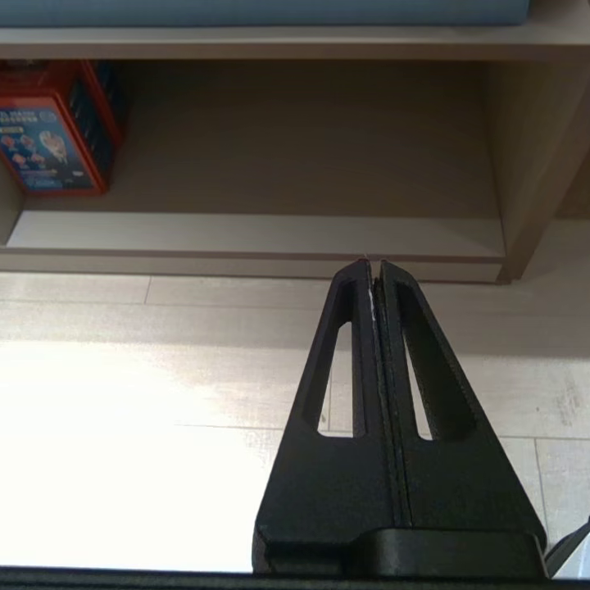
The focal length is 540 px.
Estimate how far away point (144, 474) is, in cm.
72.3
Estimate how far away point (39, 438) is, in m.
0.751
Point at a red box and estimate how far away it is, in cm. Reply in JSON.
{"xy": [31, 103], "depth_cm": 72.6}
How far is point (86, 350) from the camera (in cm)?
81.7
